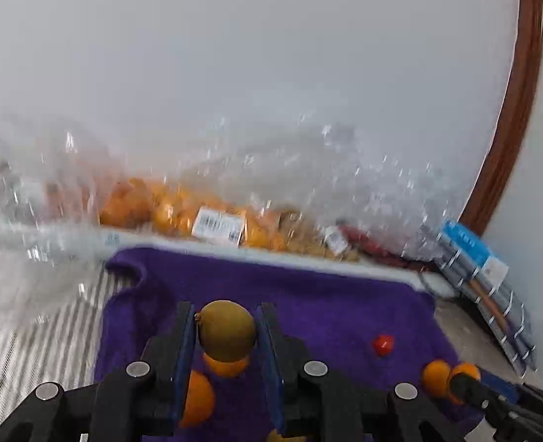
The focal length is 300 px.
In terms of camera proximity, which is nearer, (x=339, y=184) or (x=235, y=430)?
(x=235, y=430)

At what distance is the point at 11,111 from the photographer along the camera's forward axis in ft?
0.909

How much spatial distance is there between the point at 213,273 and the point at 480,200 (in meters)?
0.686

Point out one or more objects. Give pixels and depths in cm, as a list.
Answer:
- yellow-green fruit (228, 330): 10.7 cm
- small red fruit (383, 343): 27.2 cm
- purple towel (329, 301): 32.2 cm

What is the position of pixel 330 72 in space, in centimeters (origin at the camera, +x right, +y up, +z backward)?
(9.3, 21.9, -40.4)

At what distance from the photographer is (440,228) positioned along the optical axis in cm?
56.6

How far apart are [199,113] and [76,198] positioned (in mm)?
209

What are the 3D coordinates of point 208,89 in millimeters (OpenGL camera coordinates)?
(-78, 174, -365)

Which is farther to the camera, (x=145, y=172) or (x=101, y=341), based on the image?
(x=145, y=172)

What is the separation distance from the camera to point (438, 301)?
1.413 ft

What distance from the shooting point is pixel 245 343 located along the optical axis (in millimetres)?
109

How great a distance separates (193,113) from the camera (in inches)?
14.75

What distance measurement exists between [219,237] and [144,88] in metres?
0.216

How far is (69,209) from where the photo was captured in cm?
21.7

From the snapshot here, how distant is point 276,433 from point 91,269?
0.225m

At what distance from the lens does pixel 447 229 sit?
55.8 cm

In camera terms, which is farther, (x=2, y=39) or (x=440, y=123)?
(x=440, y=123)

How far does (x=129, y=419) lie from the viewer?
53 millimetres
